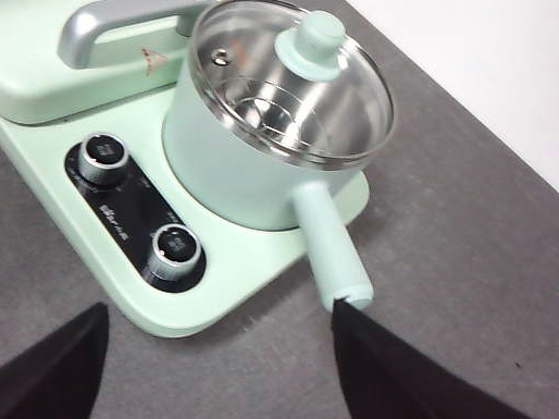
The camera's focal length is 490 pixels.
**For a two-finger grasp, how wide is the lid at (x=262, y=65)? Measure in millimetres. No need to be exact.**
Roughly 99mm

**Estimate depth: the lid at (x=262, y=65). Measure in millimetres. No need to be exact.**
Roughly 388mm

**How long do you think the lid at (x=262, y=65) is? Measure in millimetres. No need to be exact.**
Roughly 157mm

